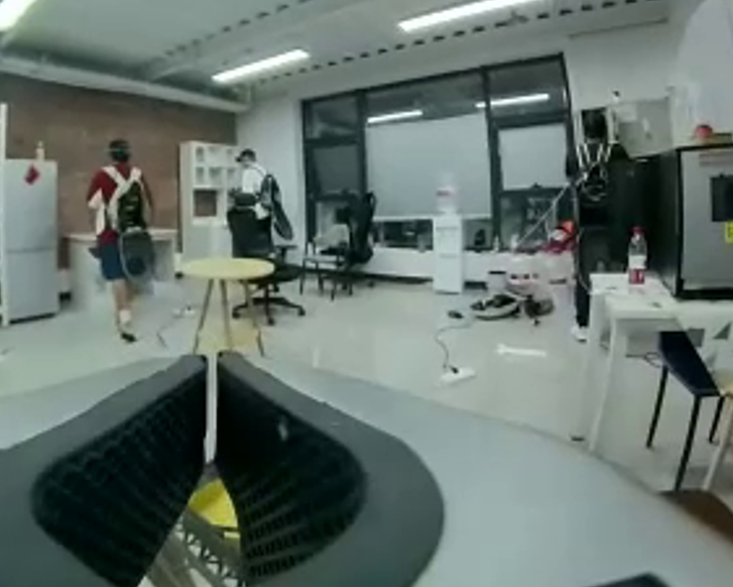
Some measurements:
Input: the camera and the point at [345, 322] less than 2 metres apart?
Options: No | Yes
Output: No
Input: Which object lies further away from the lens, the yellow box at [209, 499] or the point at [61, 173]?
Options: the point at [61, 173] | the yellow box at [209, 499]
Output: the point at [61, 173]
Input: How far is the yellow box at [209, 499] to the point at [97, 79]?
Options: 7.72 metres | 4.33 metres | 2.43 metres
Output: 4.33 metres
